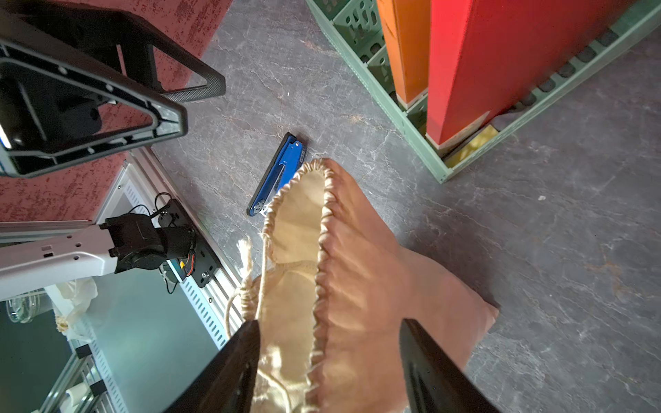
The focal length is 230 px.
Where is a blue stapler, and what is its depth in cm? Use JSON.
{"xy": [285, 164], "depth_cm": 40.0}
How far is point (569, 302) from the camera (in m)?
0.278
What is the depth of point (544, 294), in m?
0.287
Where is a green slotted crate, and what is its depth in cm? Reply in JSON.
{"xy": [347, 19], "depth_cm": 32.4}
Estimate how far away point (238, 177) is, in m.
0.473
